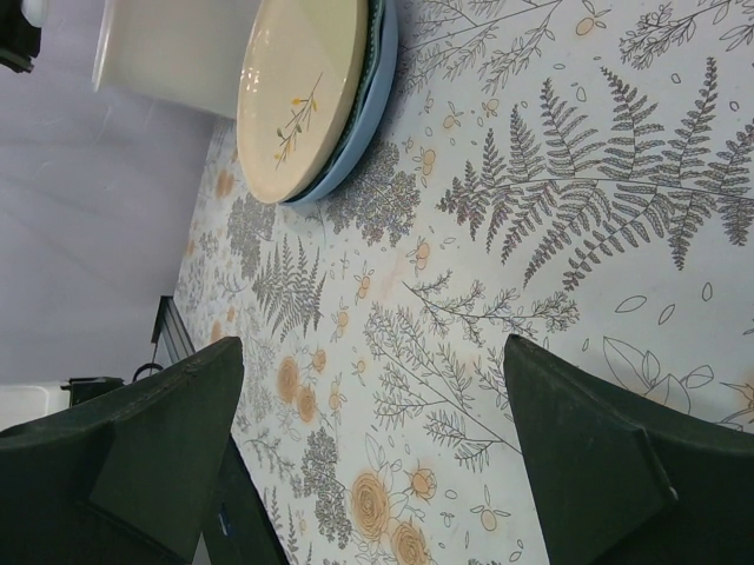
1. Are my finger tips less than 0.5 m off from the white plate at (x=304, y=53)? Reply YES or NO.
YES
